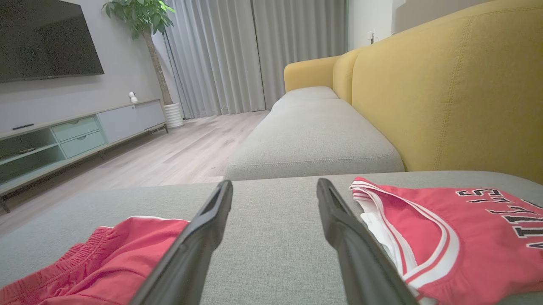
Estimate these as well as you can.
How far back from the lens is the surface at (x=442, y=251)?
about 19.9 cm
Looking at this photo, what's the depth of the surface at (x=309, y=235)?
about 27.1 cm
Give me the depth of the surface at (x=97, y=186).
about 156.2 cm
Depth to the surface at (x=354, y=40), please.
about 271.2 cm
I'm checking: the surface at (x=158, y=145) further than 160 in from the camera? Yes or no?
no
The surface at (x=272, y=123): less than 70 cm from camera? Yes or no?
no
